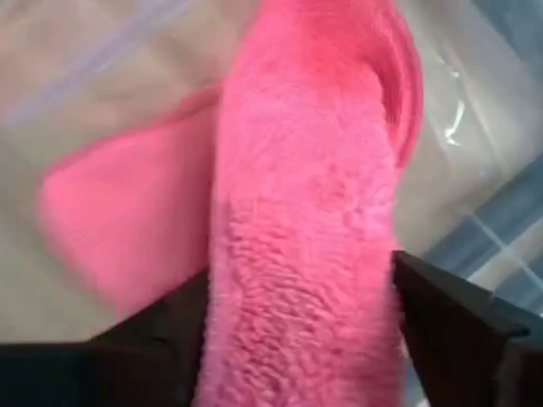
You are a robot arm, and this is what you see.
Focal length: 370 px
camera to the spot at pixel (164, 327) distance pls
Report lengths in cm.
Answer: About 6.3 cm.
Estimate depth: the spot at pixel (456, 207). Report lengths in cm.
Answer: About 23.0 cm.
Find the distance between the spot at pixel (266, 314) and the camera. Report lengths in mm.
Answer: About 77 mm.
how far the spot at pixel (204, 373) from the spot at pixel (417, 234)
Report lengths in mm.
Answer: About 198 mm.
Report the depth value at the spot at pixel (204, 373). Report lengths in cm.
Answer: About 7.2 cm.
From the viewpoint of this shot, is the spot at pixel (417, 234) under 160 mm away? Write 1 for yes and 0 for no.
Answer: 0
